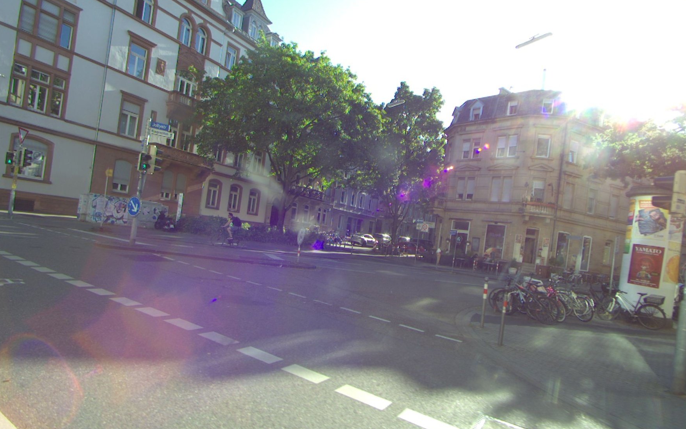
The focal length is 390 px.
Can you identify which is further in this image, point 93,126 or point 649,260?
point 93,126

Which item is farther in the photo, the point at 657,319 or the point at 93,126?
the point at 93,126

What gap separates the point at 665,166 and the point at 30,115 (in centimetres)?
3125

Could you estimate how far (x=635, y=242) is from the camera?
11.9 meters

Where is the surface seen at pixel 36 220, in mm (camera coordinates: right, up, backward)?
(-15339, -294, -19517)

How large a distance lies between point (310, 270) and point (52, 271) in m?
7.91

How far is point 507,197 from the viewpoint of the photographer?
31.8 m

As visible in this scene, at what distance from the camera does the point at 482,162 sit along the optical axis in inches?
1334

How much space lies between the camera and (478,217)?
1319 inches

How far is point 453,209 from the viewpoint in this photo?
1393 inches

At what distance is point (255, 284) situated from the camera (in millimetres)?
9348

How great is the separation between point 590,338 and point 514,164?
2571 cm

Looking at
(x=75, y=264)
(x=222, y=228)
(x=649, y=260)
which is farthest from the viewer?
(x=222, y=228)

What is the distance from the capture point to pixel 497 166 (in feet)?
107

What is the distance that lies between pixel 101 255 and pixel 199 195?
2294 cm

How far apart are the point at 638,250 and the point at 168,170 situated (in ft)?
96.2

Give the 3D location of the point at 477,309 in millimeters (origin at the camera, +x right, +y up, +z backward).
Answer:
(3886, -2662, -11029)

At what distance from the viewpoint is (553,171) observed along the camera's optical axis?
30.4 m

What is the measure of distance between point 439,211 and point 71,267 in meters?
32.0

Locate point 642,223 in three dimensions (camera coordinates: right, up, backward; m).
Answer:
(9.29, -0.26, -11.81)

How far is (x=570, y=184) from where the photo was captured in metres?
31.1

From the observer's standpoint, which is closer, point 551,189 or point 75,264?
point 75,264

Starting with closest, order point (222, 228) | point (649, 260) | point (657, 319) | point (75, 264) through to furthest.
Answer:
point (75, 264) → point (657, 319) → point (649, 260) → point (222, 228)
